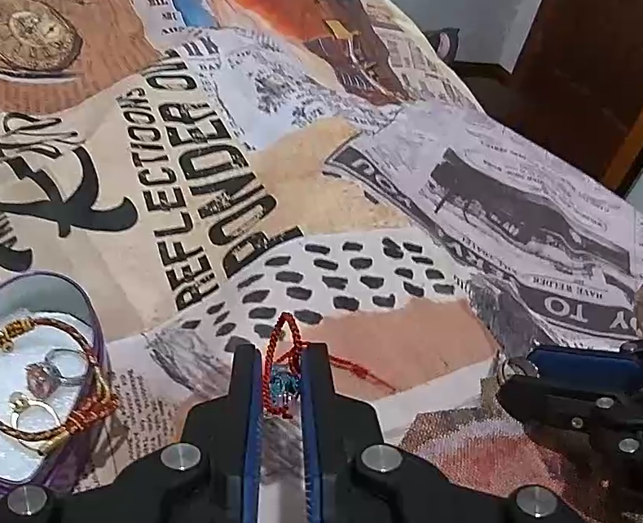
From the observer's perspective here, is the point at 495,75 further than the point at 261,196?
Yes

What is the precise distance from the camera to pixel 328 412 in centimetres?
9.5

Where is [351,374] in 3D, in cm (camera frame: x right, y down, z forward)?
(1.2, 4.4, 19.2)

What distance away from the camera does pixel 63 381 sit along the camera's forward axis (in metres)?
0.169

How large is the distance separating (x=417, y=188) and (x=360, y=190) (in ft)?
0.225

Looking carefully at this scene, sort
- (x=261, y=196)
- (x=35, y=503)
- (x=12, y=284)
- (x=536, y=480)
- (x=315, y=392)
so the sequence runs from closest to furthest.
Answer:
(x=35, y=503) < (x=315, y=392) < (x=536, y=480) < (x=12, y=284) < (x=261, y=196)

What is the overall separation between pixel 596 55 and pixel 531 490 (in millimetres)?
2146

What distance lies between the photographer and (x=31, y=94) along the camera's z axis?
0.426 metres

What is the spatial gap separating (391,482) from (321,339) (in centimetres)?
12.4

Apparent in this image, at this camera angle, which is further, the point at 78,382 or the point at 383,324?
the point at 383,324

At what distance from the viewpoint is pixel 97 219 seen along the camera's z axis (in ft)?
0.840

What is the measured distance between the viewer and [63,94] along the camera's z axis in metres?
0.449

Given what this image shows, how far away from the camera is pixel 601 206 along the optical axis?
37.9cm

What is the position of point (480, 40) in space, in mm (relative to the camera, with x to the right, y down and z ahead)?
(733, -981, 2027)

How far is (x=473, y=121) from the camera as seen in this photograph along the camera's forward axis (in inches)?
17.22

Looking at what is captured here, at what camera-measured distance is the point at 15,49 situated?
431 millimetres

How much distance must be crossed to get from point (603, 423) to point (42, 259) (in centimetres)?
26.3

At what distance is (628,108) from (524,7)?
696 millimetres

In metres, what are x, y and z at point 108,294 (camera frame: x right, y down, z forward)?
(-0.106, 0.017, 0.235)

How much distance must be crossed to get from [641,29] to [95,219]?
6.644 ft

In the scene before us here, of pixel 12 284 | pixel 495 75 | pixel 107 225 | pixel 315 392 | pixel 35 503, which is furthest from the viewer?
pixel 495 75

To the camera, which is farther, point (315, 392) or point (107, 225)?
point (107, 225)

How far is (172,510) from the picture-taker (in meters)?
0.070
